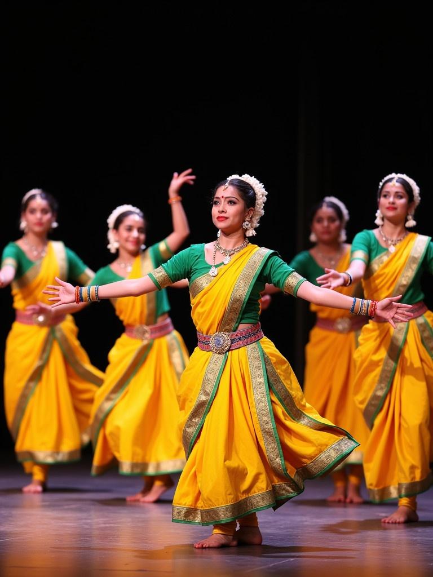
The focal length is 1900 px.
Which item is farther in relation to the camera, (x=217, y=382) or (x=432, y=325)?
(x=432, y=325)

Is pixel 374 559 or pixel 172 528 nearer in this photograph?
pixel 374 559

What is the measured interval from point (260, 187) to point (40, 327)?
3.41 m

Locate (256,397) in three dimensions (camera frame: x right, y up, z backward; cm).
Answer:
(14, -38, -668)

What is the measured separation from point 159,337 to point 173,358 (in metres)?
0.14

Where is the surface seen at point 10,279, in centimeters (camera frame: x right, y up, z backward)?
(-106, 5, -981)

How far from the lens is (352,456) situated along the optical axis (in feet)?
31.1

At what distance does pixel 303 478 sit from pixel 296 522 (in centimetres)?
121

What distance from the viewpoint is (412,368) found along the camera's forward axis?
8.20 m

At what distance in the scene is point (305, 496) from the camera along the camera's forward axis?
9.77 metres

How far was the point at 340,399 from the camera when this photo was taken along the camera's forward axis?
9.87 meters

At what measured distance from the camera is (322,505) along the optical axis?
909 cm

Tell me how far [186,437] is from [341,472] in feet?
9.21

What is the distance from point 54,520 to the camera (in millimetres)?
7805

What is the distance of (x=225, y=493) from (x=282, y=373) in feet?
1.93

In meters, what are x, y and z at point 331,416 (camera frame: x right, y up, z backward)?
(0.59, -0.66, -9.80)

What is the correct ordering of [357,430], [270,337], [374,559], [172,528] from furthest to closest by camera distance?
[270,337]
[357,430]
[172,528]
[374,559]

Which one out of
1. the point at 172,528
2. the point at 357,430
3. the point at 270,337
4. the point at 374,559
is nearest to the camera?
the point at 374,559

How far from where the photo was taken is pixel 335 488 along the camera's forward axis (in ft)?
31.6

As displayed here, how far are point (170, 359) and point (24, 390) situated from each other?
98cm

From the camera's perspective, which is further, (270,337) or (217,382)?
(270,337)

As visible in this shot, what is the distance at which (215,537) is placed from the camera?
659 cm

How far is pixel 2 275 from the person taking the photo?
9.80 m
